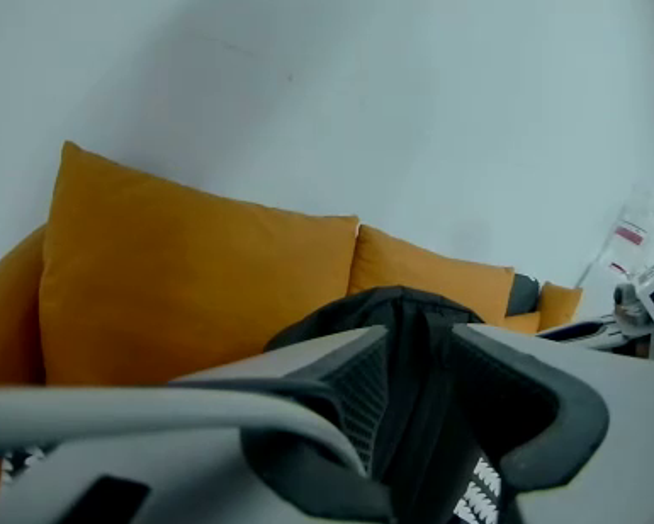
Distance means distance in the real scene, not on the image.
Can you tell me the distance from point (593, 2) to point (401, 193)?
0.875 metres

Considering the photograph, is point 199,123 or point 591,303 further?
point 591,303

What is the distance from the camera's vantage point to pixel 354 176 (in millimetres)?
483

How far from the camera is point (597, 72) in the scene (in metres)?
0.361

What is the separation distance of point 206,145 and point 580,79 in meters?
0.992

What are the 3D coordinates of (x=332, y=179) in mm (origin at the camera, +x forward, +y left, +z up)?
(478, -5, 155)

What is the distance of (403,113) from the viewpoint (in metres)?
0.429

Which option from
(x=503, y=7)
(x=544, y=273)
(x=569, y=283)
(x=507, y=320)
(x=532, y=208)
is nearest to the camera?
(x=503, y=7)

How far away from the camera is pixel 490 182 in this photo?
54.6 cm

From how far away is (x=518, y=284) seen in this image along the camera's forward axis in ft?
2.496

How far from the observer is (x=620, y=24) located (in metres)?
0.237

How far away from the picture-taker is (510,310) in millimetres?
762

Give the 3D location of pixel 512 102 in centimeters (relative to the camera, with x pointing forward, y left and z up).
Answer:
(43.0, -43.3, 38.2)

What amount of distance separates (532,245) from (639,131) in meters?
0.881

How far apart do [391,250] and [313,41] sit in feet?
1.317

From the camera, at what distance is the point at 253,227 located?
366 millimetres

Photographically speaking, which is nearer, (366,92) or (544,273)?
(366,92)

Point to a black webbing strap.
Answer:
[420, 407]
